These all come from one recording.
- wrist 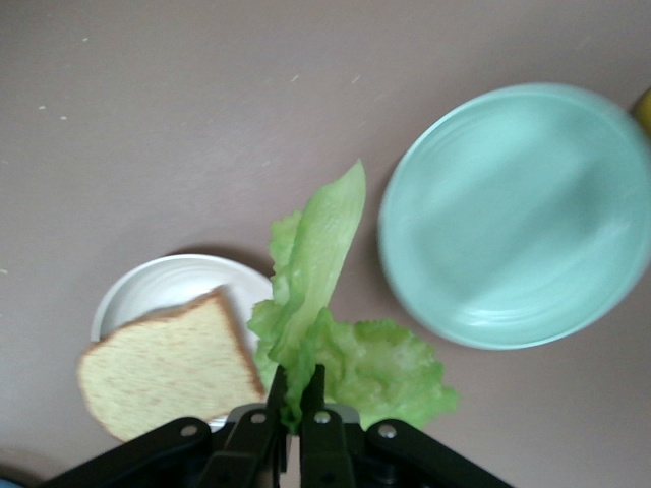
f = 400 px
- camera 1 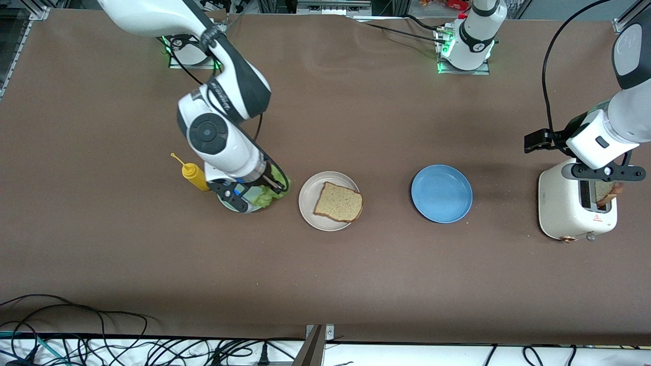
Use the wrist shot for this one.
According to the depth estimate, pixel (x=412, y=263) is 12.7 in from the camera.
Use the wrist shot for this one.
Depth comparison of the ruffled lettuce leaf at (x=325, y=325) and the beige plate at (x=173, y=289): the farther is the beige plate.
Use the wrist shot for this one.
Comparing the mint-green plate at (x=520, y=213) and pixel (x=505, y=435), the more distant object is pixel (x=505, y=435).
